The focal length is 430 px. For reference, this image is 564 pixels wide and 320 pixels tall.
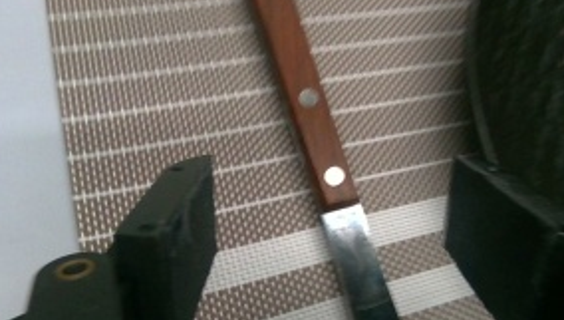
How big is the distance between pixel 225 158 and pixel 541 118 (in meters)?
0.11

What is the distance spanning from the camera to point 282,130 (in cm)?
14.8

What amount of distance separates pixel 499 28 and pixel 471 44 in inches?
0.81

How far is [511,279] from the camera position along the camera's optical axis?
3.05 inches

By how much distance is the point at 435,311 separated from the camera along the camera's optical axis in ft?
0.44

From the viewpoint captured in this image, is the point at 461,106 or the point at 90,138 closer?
the point at 90,138

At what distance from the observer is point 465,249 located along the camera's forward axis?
0.308 feet

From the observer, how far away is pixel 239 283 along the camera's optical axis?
0.13 metres

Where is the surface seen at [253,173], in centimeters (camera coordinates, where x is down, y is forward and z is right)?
(0.5, 14.1, -0.9)

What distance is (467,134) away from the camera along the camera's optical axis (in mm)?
160

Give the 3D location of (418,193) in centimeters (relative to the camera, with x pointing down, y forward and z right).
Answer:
(1.2, 14.8, 4.7)

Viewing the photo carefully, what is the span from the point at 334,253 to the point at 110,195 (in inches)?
2.80

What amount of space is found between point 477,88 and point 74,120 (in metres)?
0.13

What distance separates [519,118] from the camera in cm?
14.6

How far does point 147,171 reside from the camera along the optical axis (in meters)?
0.14

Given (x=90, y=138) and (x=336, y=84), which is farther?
(x=336, y=84)

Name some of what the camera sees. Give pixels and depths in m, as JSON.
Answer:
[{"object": "brown wooden handle", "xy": [296, 70], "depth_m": 0.144}]

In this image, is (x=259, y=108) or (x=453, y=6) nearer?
(x=259, y=108)
